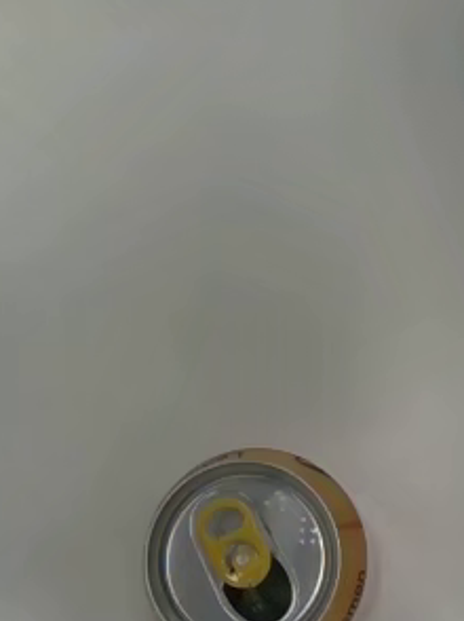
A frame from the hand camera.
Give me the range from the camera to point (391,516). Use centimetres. About 33.7 centimetres.
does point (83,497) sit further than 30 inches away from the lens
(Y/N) N.
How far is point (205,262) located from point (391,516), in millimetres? Estimated: 144 millimetres.
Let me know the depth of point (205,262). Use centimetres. Depth: 39.3 centimetres.
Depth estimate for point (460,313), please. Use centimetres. Maybe 35.9 centimetres.
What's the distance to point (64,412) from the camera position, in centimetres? It's about 38.4 centimetres away.
